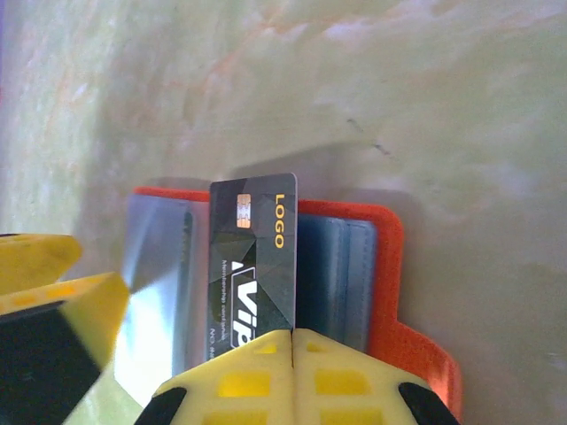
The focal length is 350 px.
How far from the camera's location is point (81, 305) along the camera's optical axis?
13.3 centimetres

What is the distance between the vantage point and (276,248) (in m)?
0.102

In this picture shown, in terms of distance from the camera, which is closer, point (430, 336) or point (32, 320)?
point (430, 336)

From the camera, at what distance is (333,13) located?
0.369 ft

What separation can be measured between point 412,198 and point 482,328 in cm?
3.6

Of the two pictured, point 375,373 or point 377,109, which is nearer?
point 375,373

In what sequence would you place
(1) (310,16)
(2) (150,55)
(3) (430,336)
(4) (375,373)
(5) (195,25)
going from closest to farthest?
(4) (375,373), (3) (430,336), (1) (310,16), (5) (195,25), (2) (150,55)

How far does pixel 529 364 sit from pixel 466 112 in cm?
6.0

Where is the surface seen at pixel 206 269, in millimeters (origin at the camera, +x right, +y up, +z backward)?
(-33, -24, -144)

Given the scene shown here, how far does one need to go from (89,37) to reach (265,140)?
211 mm

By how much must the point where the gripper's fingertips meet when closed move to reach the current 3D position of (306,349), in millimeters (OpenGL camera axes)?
(3, 5, 14)

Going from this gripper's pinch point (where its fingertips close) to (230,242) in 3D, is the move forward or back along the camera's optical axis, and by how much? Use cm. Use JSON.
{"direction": "forward", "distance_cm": 2.6}

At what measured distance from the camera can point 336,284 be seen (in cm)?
10.1

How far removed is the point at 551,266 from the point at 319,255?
5.7 cm

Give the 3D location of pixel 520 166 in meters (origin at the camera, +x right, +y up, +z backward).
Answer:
(0.054, 0.011, -0.078)

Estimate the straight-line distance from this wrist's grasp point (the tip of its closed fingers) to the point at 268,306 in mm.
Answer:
16

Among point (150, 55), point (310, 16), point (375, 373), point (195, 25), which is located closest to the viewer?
point (375, 373)

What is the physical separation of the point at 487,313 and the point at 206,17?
6.37 inches

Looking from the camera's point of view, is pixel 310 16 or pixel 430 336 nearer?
pixel 430 336

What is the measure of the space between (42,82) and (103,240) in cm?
21.1

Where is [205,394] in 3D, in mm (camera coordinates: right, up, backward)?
(-15, -33, -62)

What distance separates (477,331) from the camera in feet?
0.272

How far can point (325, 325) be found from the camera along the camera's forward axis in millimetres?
104

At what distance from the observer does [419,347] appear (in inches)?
3.54

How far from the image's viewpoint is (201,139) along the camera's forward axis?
157 mm

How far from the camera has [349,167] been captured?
107mm

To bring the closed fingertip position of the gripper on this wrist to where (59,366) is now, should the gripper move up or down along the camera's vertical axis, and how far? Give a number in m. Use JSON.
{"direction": "down", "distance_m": 0.021}
